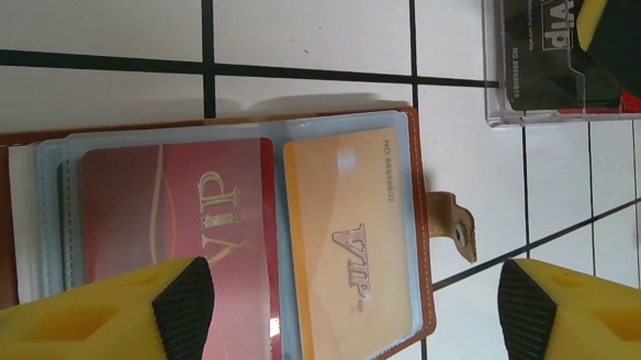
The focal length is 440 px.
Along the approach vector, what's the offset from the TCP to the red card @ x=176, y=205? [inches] Around 1.1 inches
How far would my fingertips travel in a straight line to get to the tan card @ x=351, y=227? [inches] Around 2.7 inches
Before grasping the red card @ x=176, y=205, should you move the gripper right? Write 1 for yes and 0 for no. 0
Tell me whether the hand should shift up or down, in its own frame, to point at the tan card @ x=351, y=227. Down
